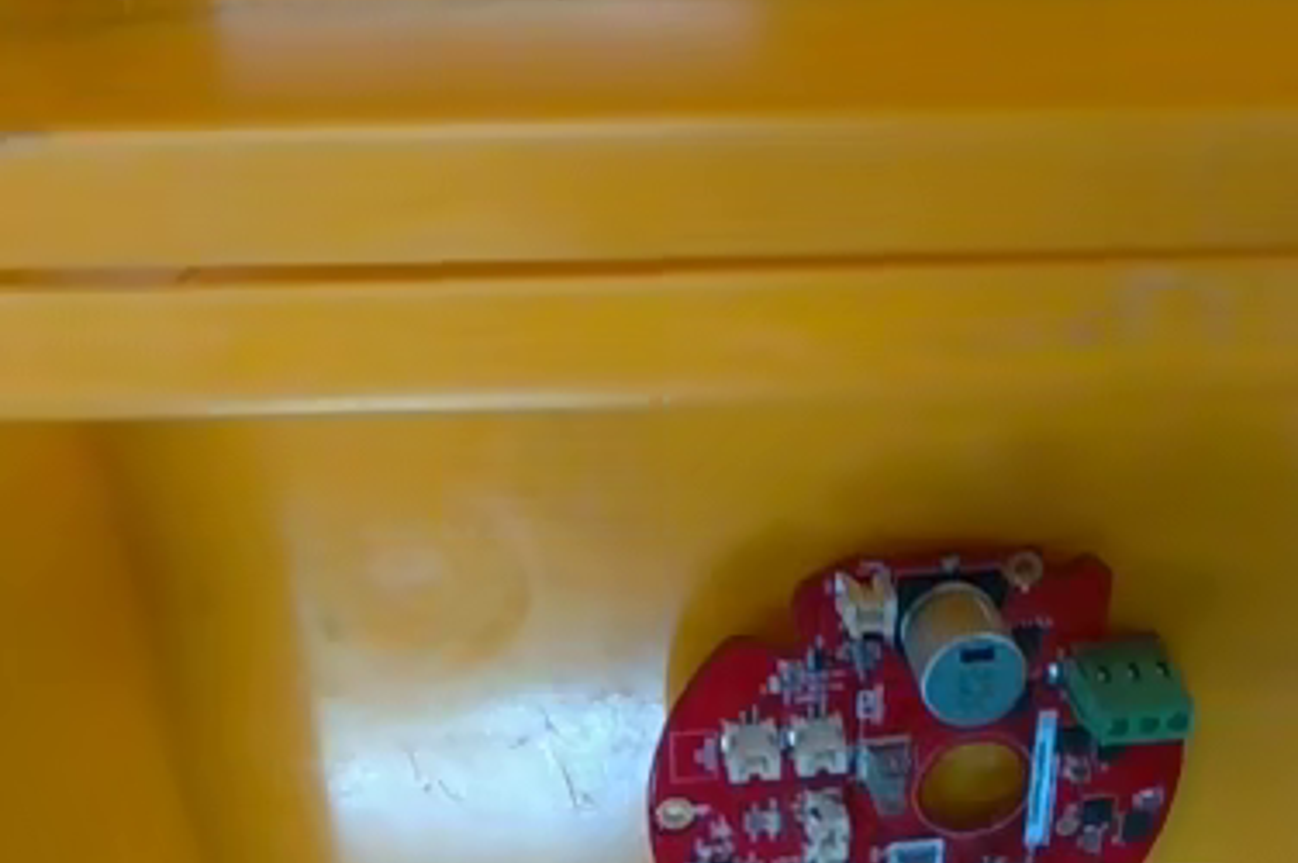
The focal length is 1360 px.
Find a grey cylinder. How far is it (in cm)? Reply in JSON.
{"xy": [957, 650], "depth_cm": 19.6}
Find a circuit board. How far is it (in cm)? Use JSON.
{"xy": [812, 806], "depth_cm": 21.9}
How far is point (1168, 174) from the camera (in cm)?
13.3
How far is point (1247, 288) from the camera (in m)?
0.136
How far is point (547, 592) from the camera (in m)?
0.222
